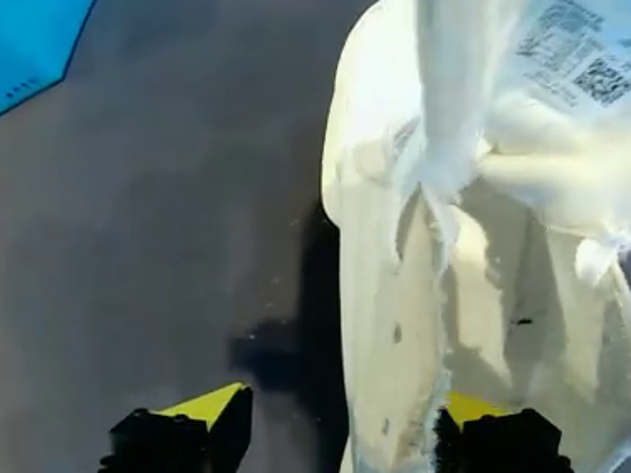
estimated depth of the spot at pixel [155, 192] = 7.5in
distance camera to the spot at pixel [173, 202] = 7.4in
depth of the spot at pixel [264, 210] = 7.1in
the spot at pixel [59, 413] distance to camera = 7.1in
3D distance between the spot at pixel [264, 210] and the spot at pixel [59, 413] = 8.3in
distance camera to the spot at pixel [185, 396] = 6.7in
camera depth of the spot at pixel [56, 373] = 7.3in
